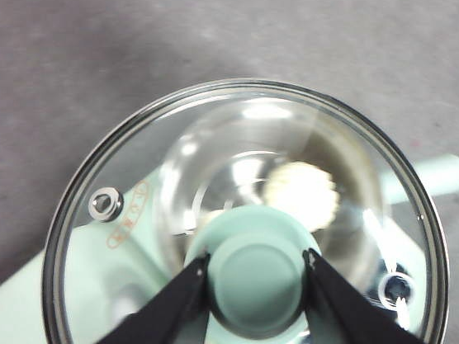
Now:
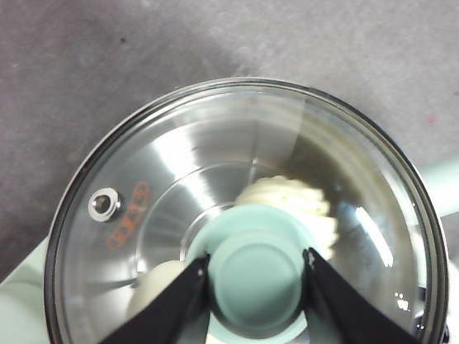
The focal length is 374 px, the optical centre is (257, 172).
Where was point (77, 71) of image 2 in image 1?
[151, 80]
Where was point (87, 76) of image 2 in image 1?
[159, 84]
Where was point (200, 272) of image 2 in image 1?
on the gripper
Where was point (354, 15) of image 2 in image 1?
[362, 58]
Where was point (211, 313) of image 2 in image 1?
moved
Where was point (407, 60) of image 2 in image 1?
[401, 96]
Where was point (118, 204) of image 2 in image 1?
moved
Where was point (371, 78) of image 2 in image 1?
[372, 107]
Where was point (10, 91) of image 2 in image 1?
[100, 89]
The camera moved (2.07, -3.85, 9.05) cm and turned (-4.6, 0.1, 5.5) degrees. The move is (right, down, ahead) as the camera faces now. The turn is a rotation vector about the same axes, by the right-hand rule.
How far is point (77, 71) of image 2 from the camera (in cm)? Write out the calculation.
In image 1: (151, 80)
Lens distortion: small
With the camera's turn undone = (151, 80) rotated by (4.6, -0.1, -5.5) degrees = (138, 58)
Disparity in x = 138 - 77 = 61 px
Pixels from centre = 138 - 257 = -119 px
Depth = (focal length * move right - pixels from centre * move ahead) / disparity = (374 * 2.07 - (-119) * 9.05) / 61 = (774.18 - (-1076.95)) / 61 = 1851.13 / 61 = 30.3 cm
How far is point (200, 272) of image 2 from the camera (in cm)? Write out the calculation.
In image 1: it moves with the camera, so can't triangulate
Depth by eye ~ 10.4 cm
